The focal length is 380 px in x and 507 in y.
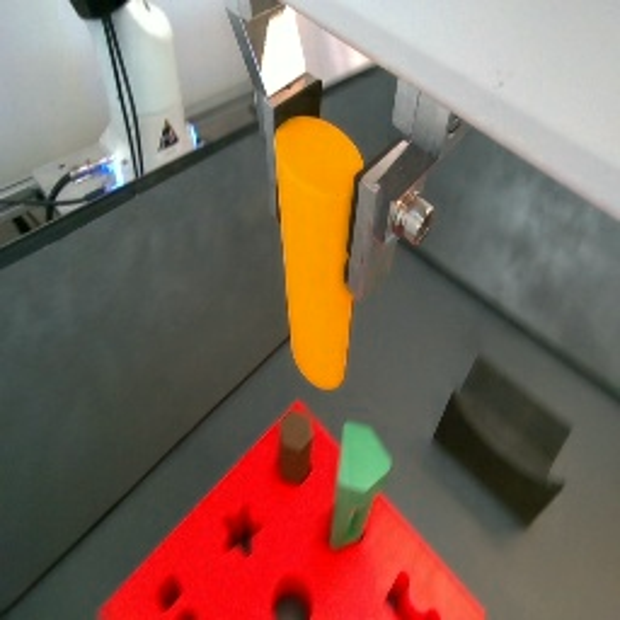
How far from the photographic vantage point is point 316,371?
18.3 cm

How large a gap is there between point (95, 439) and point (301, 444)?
0.220m

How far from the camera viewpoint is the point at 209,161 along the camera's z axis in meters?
0.475

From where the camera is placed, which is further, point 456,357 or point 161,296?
point 456,357

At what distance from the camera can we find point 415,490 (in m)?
0.430

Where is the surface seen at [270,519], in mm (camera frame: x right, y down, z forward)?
(-31, 146, 355)

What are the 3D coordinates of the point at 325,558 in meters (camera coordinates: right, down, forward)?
(0.021, 0.166, 0.339)

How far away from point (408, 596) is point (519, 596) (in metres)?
0.136

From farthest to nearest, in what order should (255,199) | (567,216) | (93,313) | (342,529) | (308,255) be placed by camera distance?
(567,216) > (255,199) > (93,313) > (342,529) > (308,255)

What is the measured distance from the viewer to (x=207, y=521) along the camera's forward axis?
351 mm

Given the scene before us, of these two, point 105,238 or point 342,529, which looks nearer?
point 342,529

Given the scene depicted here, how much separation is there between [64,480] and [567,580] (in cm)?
51.6

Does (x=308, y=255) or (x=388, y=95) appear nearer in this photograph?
(x=308, y=255)

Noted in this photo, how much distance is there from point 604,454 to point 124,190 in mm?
623

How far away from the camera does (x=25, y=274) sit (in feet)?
1.183

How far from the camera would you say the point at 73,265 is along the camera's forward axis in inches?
15.13

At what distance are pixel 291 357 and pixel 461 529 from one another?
255 millimetres

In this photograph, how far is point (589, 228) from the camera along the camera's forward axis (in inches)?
21.38

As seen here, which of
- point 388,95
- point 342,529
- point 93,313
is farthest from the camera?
point 388,95

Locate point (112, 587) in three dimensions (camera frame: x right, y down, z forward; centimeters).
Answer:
(-18.3, 19.9, 36.2)

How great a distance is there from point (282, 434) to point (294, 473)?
3.7 cm

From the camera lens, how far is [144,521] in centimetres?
39.5

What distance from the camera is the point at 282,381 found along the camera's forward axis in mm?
501
